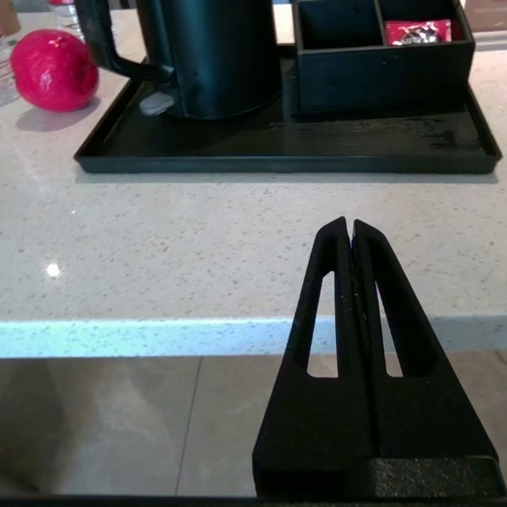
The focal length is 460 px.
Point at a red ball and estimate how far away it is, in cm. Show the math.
Position in the image: (58, 76)
Edge pixels: (54, 29), (54, 110)
Span in pixels = 110 − 29 = 81 px
Physical span ≈ 7.7 cm
Distance = focal length × physical span / span in pixels = 460 × 7.7 / 81 = 43.7 cm
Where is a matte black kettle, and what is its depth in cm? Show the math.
Position in the image: (211, 65)
Edge pixels: (95, 59), (278, 59)
Span in pixels = 278 − 95 = 183 px
Physical span ≈ 17.0 cm
Distance = focal length × physical span / span in pixels = 460 × 17.0 / 183 = 42.7 cm
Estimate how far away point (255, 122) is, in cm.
44.2
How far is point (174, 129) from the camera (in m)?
0.44
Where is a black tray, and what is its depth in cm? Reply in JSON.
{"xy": [442, 143], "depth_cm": 40.7}
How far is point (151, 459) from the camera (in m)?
1.11
